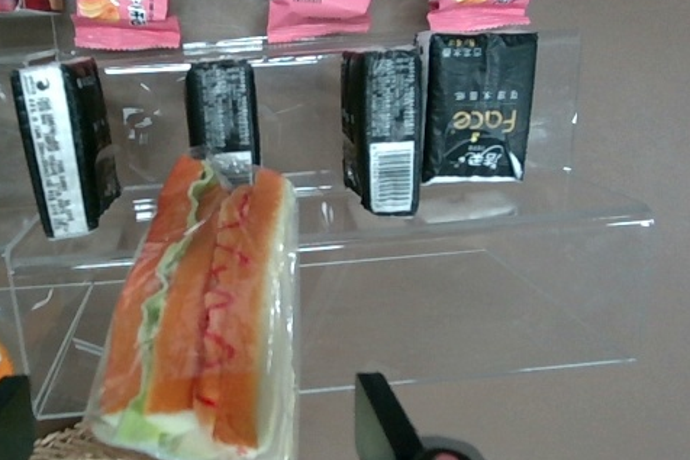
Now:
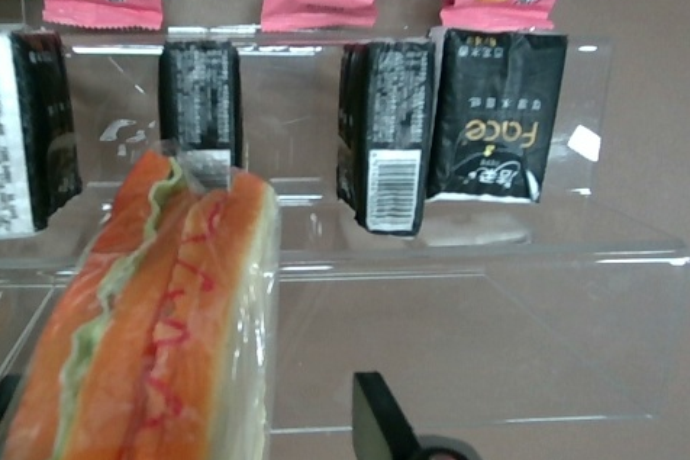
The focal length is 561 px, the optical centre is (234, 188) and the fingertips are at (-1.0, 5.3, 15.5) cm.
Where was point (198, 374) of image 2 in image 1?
[244, 328]
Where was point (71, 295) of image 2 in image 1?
[135, 276]
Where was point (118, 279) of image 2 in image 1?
[171, 261]
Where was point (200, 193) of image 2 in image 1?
[229, 189]
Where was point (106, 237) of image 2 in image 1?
[156, 229]
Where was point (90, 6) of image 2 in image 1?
[116, 31]
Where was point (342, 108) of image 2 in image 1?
[344, 108]
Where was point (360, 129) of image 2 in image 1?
[360, 126]
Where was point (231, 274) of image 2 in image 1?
[262, 252]
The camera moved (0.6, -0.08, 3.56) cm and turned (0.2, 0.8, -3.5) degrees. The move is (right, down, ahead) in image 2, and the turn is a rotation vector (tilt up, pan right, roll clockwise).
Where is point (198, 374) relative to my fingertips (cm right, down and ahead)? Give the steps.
Same point in image 1: (244, 328)
Lens distortion: small
Corrected for the turn = (244, 328) rotated by (-0.2, -0.8, 3.5) degrees = (228, 330)
Shift in y = 330 − 374 = -44 px
Pixels from centre = 330 − 188 = 142 px
Depth = (focal length × move down − pixels from centre × move ahead) / shift = (561 × (-0.08) − 142 × 3.56) / (-44) = (-44.88 − 505.52) / (-44) = -550.4 / (-44) = 12.5 cm
Right of the camera = (x − centre x) × depth / focal length = (198 − 234) × 12.5 / 561 = -0.8 cm
Down from the camera = (y − centre y) × depth / focal length = (374 − 188) × 12.5 / 561 = 4.1 cm
Offset = (right, down, depth) − fingertips = (-0.8, 4.1, 12.5) − (-1.0, 5.3, 15.5) = (0.2, -1.2, -3.0) cm
Between the fingers? maybe
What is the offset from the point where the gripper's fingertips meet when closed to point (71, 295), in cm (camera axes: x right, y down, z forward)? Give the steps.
Same point in image 1: (135, 276)
Lens distortion: small
Corrected for the turn = (135, 276) rotated by (-0.2, -0.8, 3.5) degrees = (122, 272)
Shift in x = 122 − 71 = 51 px
Pixels from centre = 122 − 234 = -112 px
Depth = (focal length × move right − pixels from centre × move ahead) / shift = (561 × 0.6 − (-112) × 3.56) / 51 = (336.6 − (-398.72)) / 51 = 735.32 / 51 = 14.4 cm
Right of the camera = (x − centre x) × depth / focal length = (71 − 234) × 14.4 / 561 = -4.2 cm
Down from the camera = (y − centre y) × depth / focal length = (295 − 188) × 14.4 / 561 = 2.7 cm
Offset = (right, down, depth) − fingertips = (-4.2, 2.7, 14.4) − (-1.0, 5.3, 15.5) = (-3.2, -2.6, -1.1) cm
Between the fingers? no
